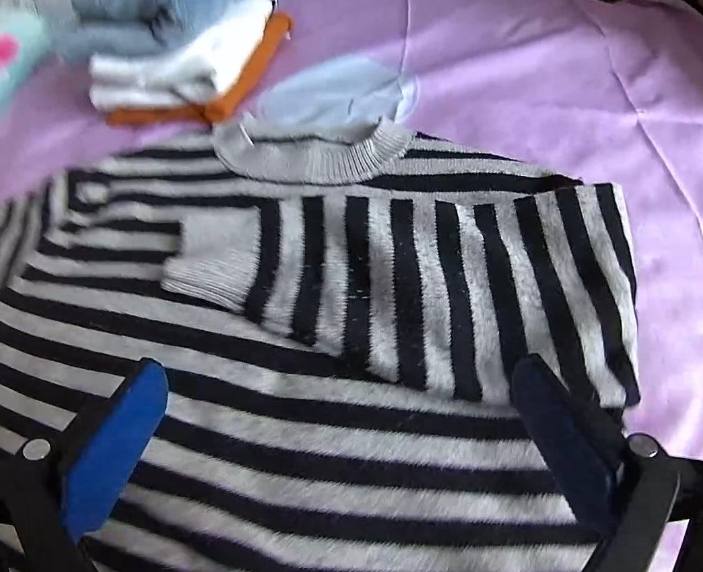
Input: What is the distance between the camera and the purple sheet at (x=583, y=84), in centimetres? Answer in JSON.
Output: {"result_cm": 34.1}
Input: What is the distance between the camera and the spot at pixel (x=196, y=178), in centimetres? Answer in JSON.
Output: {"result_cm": 28.6}
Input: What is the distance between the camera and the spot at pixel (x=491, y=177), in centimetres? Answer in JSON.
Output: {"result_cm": 26.1}
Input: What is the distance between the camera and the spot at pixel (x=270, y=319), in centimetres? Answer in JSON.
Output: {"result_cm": 21.5}
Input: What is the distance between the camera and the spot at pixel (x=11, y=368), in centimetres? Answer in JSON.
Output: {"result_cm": 20.4}
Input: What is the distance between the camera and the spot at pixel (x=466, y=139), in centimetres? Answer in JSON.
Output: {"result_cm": 30.7}
